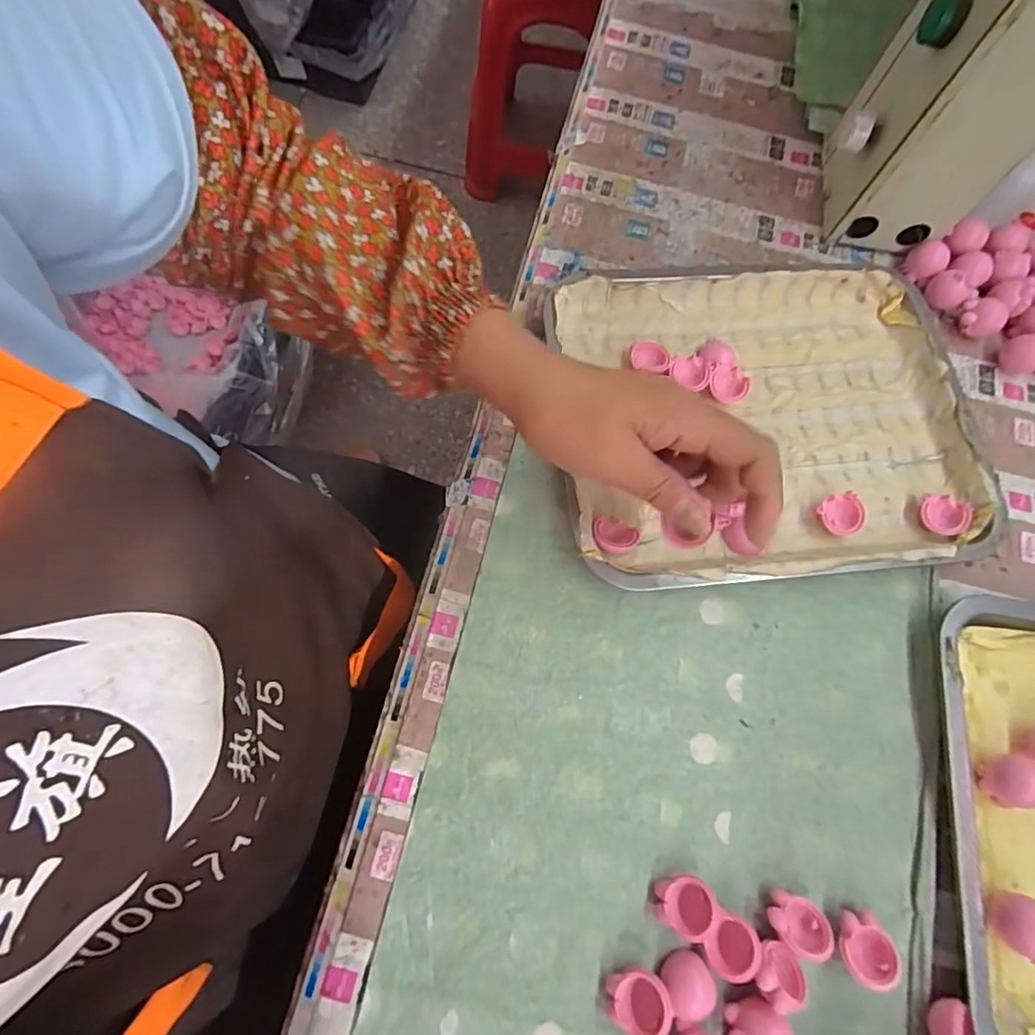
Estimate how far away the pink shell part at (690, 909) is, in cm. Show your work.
Edges: (656, 881), (711, 927)
True span ≈ 3.9 cm
Span in the image = √((711 − 656)² + (927 − 881)²) = 72 px
Focal length ≈ 540 px
Distance from the camera = focal length × true span ÷ span in the image = 540 × 3.9 ÷ 72 = 29.2 cm
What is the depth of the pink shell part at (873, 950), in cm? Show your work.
Edges: (843, 909), (890, 990)
True span ≈ 5.1 cm
Span in the image = √((890 − 843)² + (990 − 909)²) = 94 px
Distance from the camera = focal length × true span ÷ span in the image = 540 × 5.1 ÷ 94 = 29.3 cm
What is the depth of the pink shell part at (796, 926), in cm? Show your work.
Edges: (770, 892), (833, 954)
True span ≈ 4.8 cm
Span in the image = √((833 − 770)² + (954 − 892)²) = 88 px
Distance from the camera = focal length × true span ÷ span in the image = 540 × 4.8 ÷ 88 = 29.5 cm
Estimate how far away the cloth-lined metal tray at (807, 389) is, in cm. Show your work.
Edges: (569, 484), (999, 484)
True span ≈ 30.7 cm
Span in the image = 999 − 569 = 430 px
Distance from the camera = focal length × true span ÷ span in the image = 540 × 30.7 ÷ 430 = 38.6 cm
